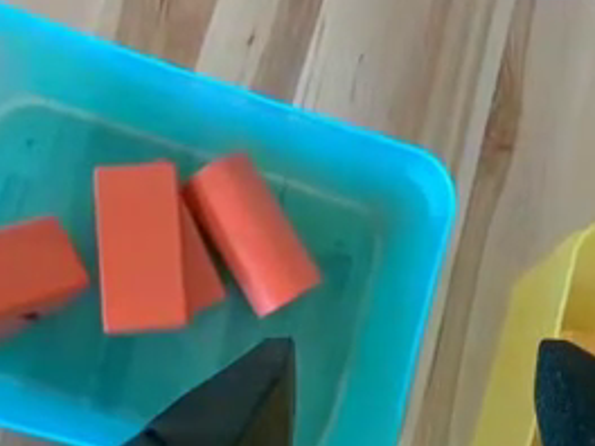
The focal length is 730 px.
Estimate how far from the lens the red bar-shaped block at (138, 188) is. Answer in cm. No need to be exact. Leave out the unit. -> 27
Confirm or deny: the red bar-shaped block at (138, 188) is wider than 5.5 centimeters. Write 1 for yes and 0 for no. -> 0
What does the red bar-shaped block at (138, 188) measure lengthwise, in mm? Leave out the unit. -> 62
